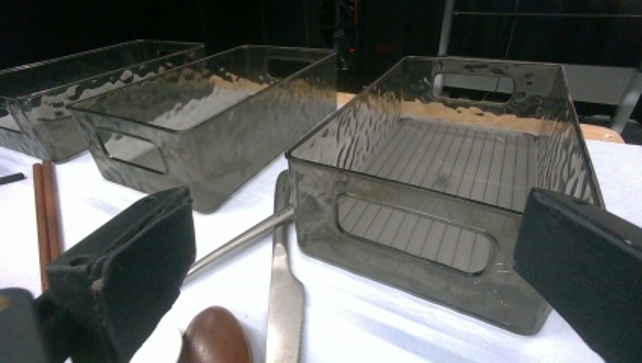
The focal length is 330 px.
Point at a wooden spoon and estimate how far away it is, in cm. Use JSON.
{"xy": [215, 339], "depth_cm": 16.3}
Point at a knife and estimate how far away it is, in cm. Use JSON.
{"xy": [286, 286], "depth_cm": 20.3}
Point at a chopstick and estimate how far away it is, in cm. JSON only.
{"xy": [43, 170], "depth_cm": 33.9}
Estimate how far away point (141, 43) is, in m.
0.565
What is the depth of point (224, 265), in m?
0.227
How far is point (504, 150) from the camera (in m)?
0.335
